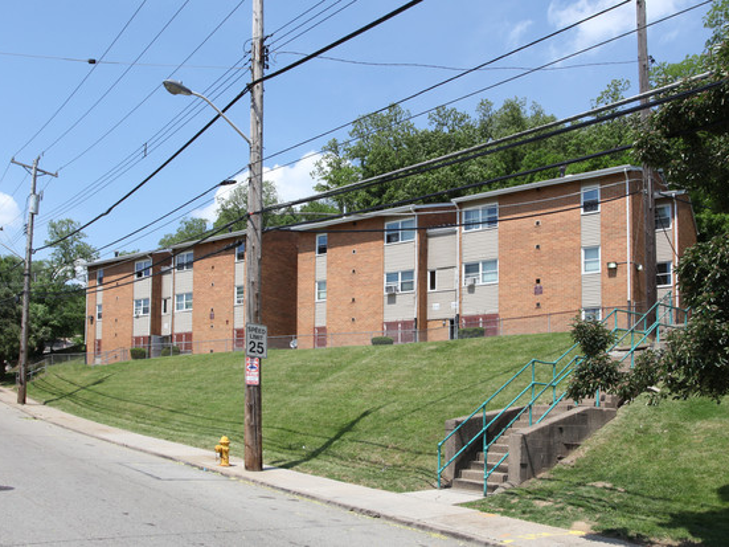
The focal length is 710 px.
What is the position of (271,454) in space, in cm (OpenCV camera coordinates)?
(-241, 473, 1852)

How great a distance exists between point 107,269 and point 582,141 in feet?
137

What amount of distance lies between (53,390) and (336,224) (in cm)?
1951

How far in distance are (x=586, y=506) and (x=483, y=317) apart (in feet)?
89.3

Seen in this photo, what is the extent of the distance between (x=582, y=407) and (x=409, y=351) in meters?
13.8

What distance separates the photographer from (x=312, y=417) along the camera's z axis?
21.4 meters

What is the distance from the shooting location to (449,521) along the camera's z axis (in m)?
11.0

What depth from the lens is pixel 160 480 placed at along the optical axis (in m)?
14.5

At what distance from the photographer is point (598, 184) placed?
34.4 metres

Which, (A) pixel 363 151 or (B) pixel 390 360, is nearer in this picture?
(B) pixel 390 360

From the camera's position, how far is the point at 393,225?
142 ft

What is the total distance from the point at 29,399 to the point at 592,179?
31495mm

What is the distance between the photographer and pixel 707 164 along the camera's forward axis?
30.8 ft

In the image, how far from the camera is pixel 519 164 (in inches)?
2525

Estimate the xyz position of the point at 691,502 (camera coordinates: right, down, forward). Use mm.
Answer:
(5036, 3528, 10705)

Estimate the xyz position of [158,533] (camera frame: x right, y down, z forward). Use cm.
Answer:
(-270, 339, 934)

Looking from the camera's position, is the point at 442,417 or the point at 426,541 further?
the point at 442,417

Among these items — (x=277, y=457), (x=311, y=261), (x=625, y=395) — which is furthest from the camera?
(x=311, y=261)

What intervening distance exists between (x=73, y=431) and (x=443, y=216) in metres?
25.6

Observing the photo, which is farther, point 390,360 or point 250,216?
point 390,360

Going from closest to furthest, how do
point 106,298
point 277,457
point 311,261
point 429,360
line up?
point 277,457, point 429,360, point 311,261, point 106,298

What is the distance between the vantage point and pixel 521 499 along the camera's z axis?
12057mm

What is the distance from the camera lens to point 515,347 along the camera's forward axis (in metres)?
24.4
